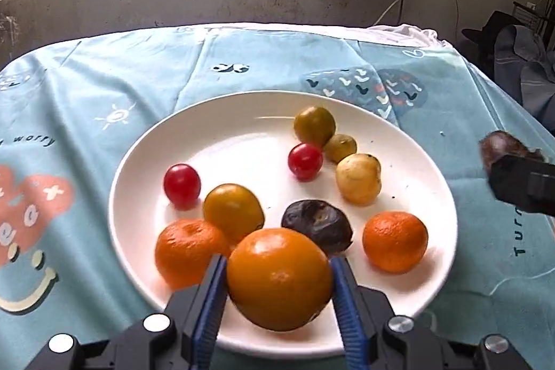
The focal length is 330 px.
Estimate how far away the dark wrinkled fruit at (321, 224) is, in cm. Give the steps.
Physical span ≈ 4.7 cm
Edges: (290, 204), (350, 243)
Span in pixels = √((350 - 290)² + (243 - 204)²) = 72 px
Distance from the camera = focal length · physical span / span in pixels = 330 · 4.7 / 72 = 21.5 cm
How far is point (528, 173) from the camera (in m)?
0.097
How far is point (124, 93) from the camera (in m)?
0.351
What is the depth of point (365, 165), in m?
0.241
